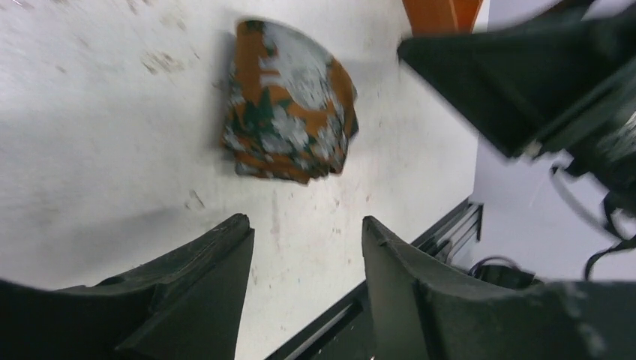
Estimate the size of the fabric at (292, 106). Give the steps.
Physical size ≈ 8.5 cm
Endpoints: (283, 179), (302, 35)
Apparent size = √((302 − 283)² + (179 − 35)²) = 145 px
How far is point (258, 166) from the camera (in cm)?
18.9
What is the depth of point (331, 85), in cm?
19.3
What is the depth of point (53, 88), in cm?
13.8
